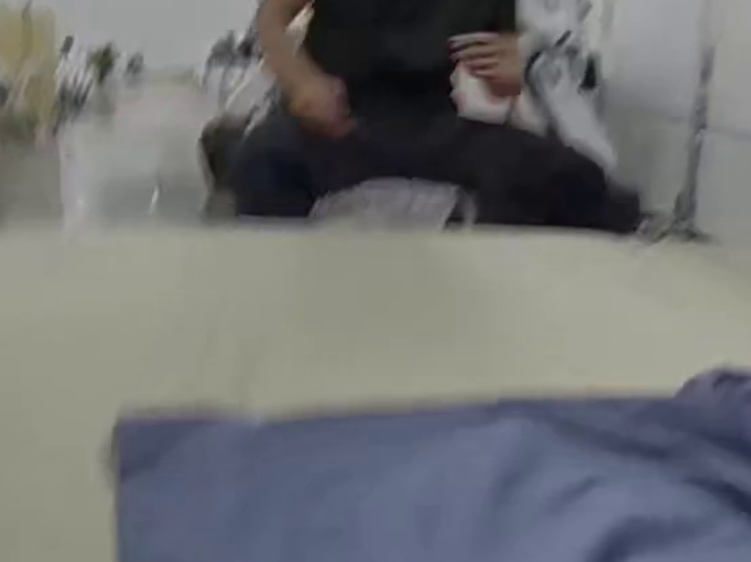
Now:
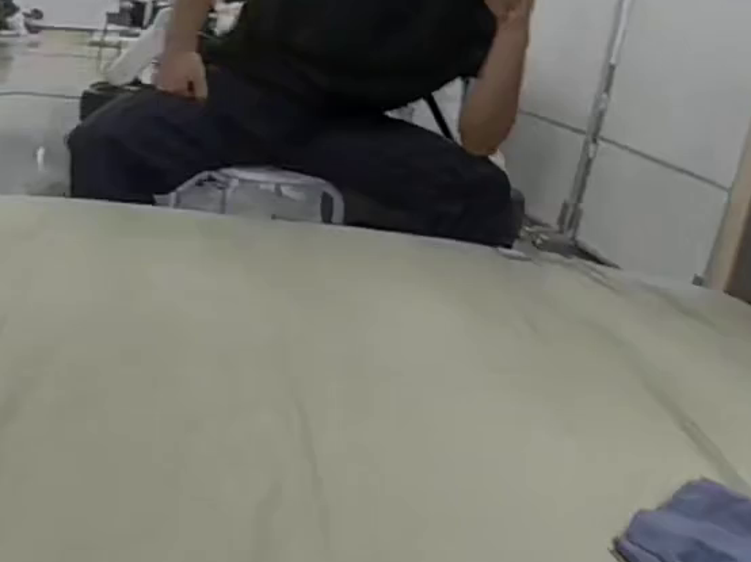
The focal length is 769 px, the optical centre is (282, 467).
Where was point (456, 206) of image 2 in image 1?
[559, 197]
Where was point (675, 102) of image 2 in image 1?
out of view
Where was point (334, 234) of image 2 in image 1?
[456, 235]
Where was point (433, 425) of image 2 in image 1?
[584, 378]
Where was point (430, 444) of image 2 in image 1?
[584, 391]
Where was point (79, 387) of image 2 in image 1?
[290, 365]
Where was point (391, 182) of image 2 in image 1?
[501, 181]
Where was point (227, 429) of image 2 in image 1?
[418, 388]
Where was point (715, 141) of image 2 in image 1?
out of view
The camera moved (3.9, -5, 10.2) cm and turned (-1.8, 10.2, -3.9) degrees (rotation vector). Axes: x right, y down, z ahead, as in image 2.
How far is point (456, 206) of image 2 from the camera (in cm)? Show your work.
Match in image 1: (559, 197)
Lens distortion: too large to triangulate
Estimated depth ≈ 135.8 cm
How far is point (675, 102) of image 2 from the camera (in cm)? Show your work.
Match in image 1: out of view, so can't triangulate
Estimated depth ≈ 264.5 cm
